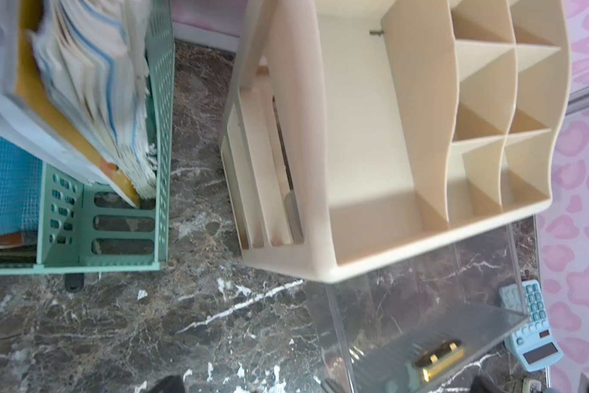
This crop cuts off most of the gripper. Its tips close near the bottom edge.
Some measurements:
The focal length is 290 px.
Would the gripper have to move left or right to meet the organizer seen at [399, 94]? Answer: Right
Is the organizer seen at [399, 94] beyond where the jaws end up after a 20 cm advance along their pointing direction? Answer: No
